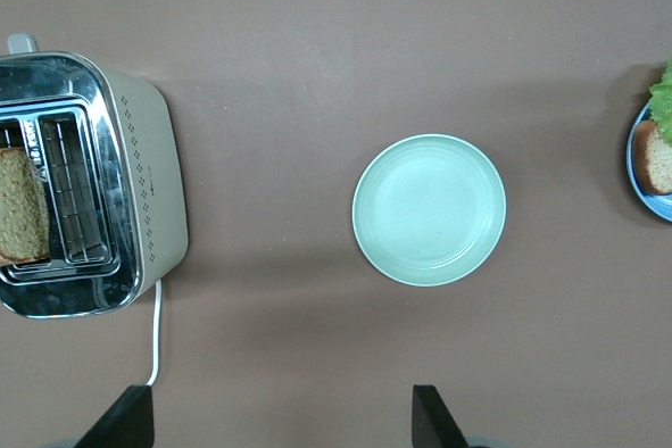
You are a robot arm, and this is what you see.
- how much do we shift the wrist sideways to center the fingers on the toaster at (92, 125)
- 19.0 cm to the left
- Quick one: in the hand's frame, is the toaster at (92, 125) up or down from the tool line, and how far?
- 13.4 cm up
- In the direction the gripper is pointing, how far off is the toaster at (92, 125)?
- 24.7 cm
